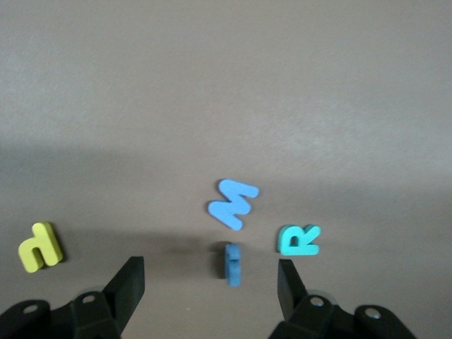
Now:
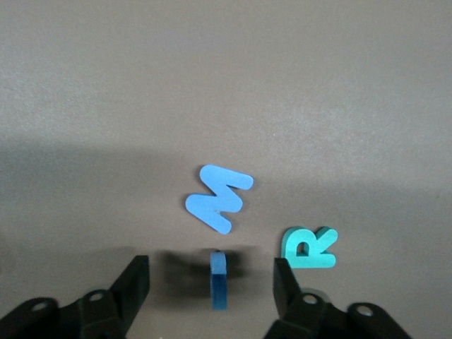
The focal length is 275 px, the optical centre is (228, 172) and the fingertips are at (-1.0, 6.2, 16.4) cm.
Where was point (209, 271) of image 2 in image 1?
[224, 258]
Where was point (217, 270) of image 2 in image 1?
[233, 256]
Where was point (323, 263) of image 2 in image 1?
[309, 251]
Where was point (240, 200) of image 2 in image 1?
[249, 205]
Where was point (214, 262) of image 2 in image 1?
[228, 252]
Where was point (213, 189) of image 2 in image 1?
[229, 197]
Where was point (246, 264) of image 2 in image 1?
[252, 253]
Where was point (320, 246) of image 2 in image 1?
[307, 239]
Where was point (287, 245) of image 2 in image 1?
[282, 238]
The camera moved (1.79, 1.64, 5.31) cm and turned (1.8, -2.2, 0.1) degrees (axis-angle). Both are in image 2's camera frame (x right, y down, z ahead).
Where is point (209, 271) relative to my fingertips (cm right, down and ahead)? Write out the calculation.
Match in image 1: (224, 258)
Lens distortion: small
Corrected for the turn = (224, 258) rotated by (-1.8, 2.2, -0.1) degrees = (235, 268)
Shift in x = 235 − 209 = 26 px
Pixels from centre = 235 − 228 = 7 px
Depth = (focal length × move right − pixels from centre × move ahead) ÷ shift = (275 × 1.79 − 7 × 5.31) ÷ 26 = (492.25 − 37.17) ÷ 26 = 455.08 ÷ 26 = 17.5 cm
Right of the camera = (x − centre x) × depth ÷ focal length = (209 − 228) × 17.5 ÷ 275 = -1.2 cm
Down from the camera = (y − centre y) × depth ÷ focal length = (271 − 172) × 17.5 ÷ 275 = 6.3 cm
From the fingertips = (right, down, depth) − fingertips = (-1.2, 6.3, 17.5) − (-1.0, 6.2, 16.4) = (-0.2, 0.1, 1.1) cm
Between the fingers? maybe
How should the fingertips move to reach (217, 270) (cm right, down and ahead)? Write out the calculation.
Match in image 1: (233, 256)
Lens distortion: small
Corrected for the turn = (233, 256) rotated by (-1.8, 2.2, -0.1) degrees = (244, 266)
Shift in x = 244 − 217 = 27 px
Pixels from centre = 244 − 228 = 16 px
Depth = (focal length × move right − pixels from centre × move ahead) ÷ shift = (275 × 1.79 − 16 × 5.31) ÷ 27 = (492.25 − 84.96) ÷ 27 = 407.29 ÷ 27 = 15.1 cm
Right of the camera = (x − centre x) × depth ÷ focal length = (217 − 228) × 15.1 ÷ 275 = -0.6 cm
Down from the camera = (y − centre y) × depth ÷ focal length = (270 − 172) × 15.1 ÷ 275 = 5.4 cm
From the fingertips = (right, down, depth) − fingertips = (-0.6, 5.4, 15.1) − (-1.0, 6.2, 16.4) = (0.4, -0.8, -1.3) cm
Between the fingers? yes
